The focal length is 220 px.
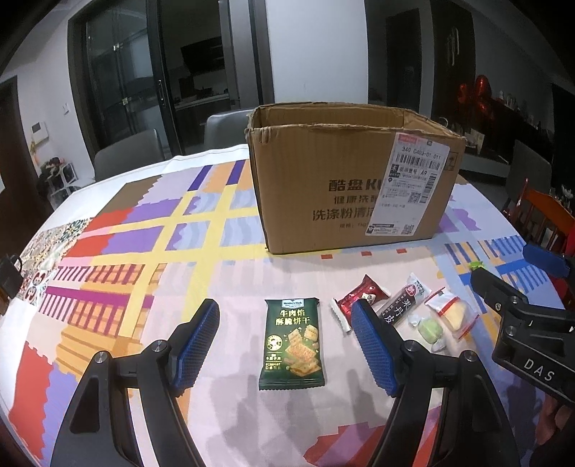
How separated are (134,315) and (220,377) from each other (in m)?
0.14

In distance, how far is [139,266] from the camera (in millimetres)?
271

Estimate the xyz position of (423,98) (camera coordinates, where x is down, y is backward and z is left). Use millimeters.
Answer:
(-1705, -1775, -1622)

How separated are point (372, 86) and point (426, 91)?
4.209 feet

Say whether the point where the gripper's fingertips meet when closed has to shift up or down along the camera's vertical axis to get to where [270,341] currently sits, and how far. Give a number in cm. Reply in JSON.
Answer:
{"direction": "down", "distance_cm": 5.0}

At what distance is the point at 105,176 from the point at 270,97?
101.1 cm

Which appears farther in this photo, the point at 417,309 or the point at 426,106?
the point at 426,106

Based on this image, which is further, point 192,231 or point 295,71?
point 295,71

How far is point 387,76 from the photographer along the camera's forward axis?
2.40 metres

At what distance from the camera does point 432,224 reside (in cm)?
24.7

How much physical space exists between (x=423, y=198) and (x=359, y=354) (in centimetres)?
18.3

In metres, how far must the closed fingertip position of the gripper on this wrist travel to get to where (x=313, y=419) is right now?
0.10

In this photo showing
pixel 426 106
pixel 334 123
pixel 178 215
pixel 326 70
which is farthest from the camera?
pixel 426 106

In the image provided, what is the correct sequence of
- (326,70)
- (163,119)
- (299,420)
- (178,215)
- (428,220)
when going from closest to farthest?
1. (299,420)
2. (428,220)
3. (178,215)
4. (326,70)
5. (163,119)

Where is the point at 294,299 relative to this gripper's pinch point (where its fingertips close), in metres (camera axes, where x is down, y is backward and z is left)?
(0.018, -0.075, -0.010)

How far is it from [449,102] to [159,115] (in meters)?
3.68

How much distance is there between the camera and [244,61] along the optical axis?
106.2 cm

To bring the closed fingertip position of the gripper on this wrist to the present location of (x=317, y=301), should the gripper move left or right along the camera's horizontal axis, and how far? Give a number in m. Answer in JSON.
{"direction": "right", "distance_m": 0.032}

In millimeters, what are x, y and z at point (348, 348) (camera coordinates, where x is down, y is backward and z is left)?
(94, -176, -57)

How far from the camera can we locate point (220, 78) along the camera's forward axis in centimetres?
263.4

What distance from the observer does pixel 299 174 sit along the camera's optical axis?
0.19 meters

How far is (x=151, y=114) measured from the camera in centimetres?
229.1

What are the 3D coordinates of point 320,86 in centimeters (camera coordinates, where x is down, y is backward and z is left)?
(-95.9, -107.9, -21.3)

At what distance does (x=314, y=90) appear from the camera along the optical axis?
110.0cm

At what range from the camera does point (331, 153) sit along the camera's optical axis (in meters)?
0.18

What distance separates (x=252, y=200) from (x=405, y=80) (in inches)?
125.42

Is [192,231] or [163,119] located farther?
[163,119]
